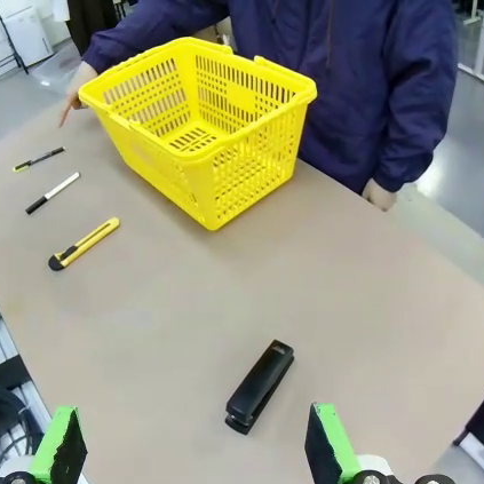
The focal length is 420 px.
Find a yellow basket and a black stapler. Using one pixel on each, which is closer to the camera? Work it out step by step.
Yellow basket: at (205, 119), depth ≈ 82.7 cm
Black stapler: at (255, 389), depth ≈ 46.5 cm
Depths: 46.5 < 82.7
Closer to the camera: black stapler
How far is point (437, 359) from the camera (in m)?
0.476
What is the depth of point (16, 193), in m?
0.846
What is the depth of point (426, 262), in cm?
56.0
